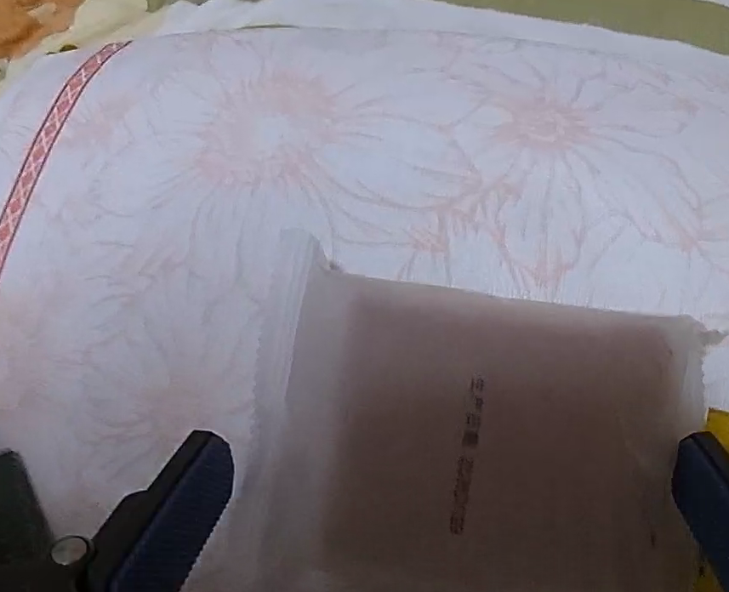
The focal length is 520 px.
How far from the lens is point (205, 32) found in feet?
0.65

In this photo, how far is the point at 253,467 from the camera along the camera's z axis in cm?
13.3

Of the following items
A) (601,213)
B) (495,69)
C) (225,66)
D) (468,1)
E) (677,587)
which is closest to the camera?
(677,587)

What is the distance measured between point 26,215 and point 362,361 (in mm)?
161

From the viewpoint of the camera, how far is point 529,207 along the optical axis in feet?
0.45

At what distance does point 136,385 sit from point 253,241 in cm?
5.8

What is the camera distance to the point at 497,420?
11.8cm

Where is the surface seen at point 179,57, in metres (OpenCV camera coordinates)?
(-0.080, -0.097, 0.190)

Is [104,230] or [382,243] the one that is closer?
[382,243]

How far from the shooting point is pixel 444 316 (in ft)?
0.42

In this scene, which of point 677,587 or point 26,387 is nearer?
point 677,587

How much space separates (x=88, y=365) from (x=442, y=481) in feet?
0.39

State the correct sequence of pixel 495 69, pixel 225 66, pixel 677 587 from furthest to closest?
1. pixel 225 66
2. pixel 495 69
3. pixel 677 587

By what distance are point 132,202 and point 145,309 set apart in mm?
41

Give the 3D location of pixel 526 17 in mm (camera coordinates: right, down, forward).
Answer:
(130, -239, 381)

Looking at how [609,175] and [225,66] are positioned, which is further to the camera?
[225,66]

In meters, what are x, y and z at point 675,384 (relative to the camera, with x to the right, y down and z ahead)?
(0.076, 0.023, 0.110)

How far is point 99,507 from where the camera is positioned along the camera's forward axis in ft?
0.46

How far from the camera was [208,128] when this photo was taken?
17.2 cm

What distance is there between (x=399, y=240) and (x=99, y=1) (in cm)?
60.4

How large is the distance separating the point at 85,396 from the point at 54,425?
1.8cm

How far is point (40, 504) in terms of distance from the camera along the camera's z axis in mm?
145

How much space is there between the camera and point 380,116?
0.16m
